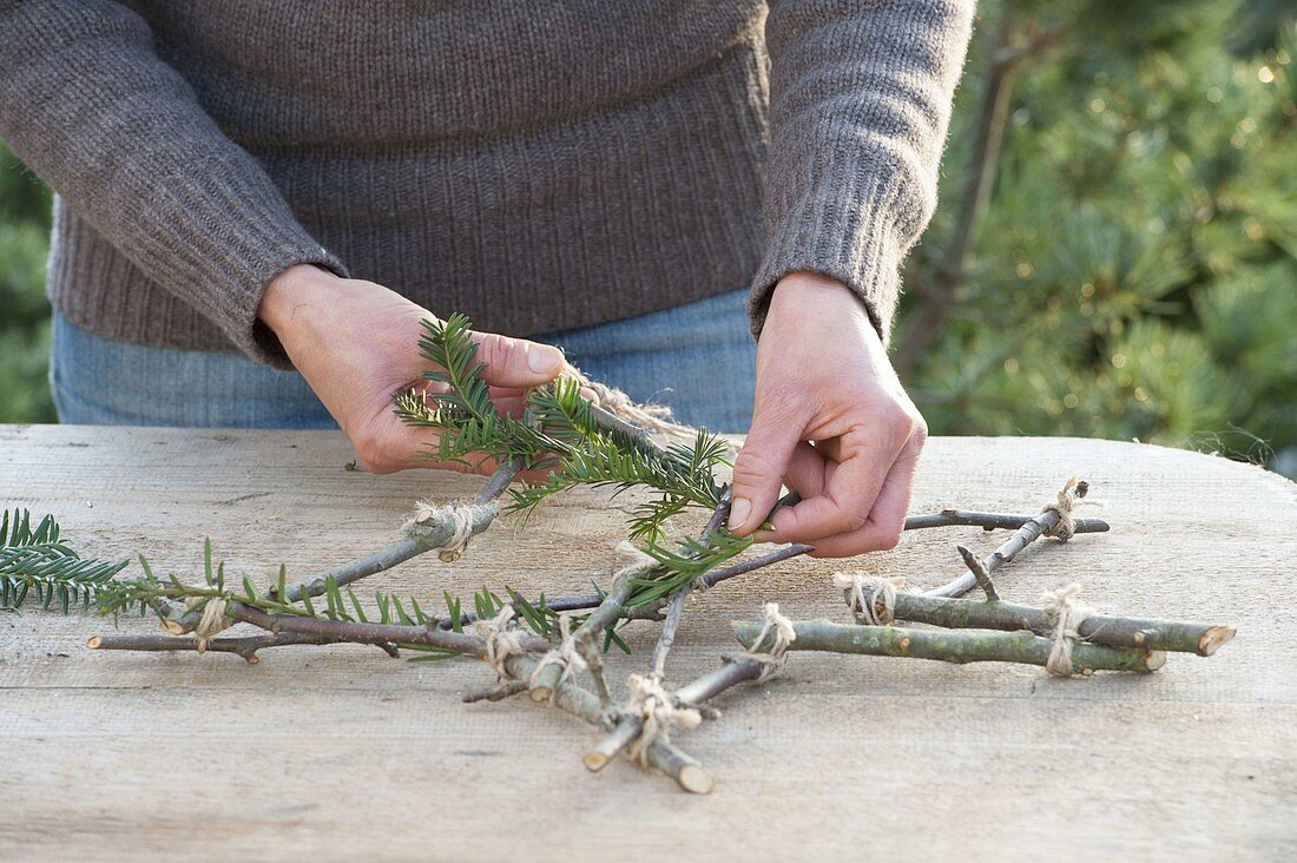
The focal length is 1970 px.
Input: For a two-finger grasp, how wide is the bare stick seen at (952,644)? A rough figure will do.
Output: Roughly 1 cm.
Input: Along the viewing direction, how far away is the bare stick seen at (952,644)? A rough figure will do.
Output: Looks like 83 cm.
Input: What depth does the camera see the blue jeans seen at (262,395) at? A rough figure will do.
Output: 120 cm or so.
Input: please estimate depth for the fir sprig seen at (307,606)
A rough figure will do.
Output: It's roughly 83 cm from the lens.
